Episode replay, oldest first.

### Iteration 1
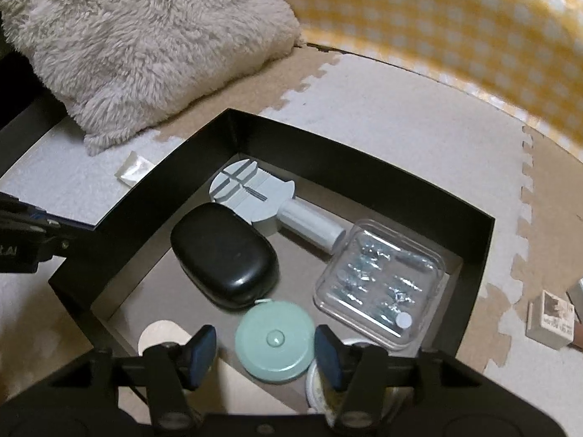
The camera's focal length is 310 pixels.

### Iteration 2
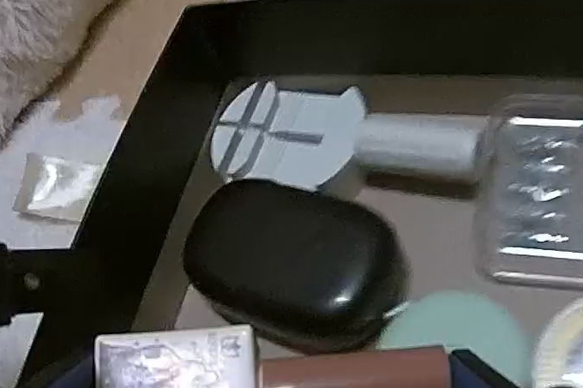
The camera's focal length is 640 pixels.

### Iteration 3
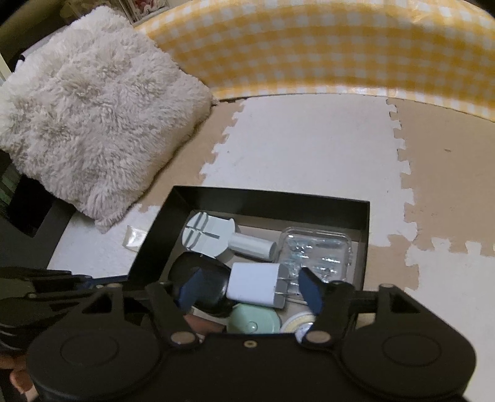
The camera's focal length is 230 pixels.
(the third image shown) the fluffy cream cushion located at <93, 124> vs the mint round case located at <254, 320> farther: fluffy cream cushion
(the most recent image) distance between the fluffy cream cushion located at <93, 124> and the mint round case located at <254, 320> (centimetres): 33.8
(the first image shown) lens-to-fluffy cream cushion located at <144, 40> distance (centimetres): 24.8
